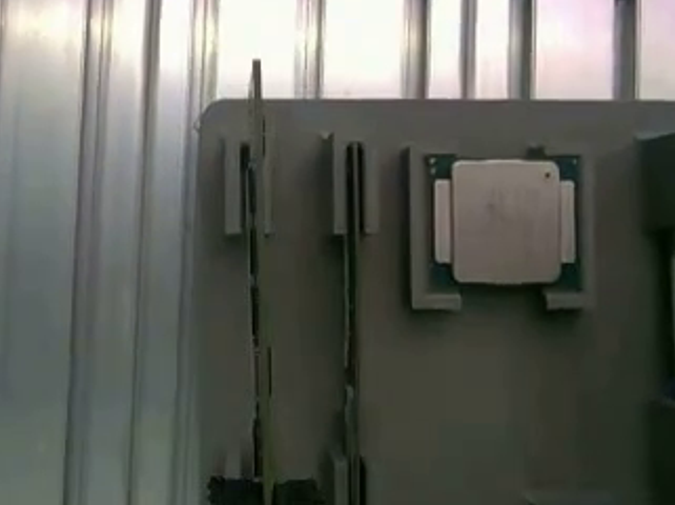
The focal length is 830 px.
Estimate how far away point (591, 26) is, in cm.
31.2
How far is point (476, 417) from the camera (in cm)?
29.5
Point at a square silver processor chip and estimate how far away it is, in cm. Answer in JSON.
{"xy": [509, 234], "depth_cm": 28.5}
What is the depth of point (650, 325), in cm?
29.7
